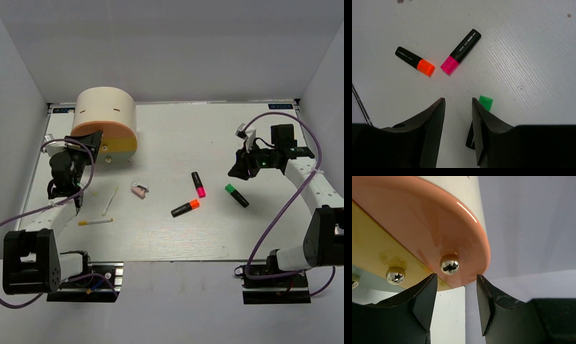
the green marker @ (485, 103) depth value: 10.3 inches
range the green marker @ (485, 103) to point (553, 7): 8.7 inches
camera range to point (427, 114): 3.8 inches
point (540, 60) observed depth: 10.0 inches
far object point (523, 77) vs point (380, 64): point (380, 64)
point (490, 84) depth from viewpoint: 10.8 inches
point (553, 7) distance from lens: 10.0 inches
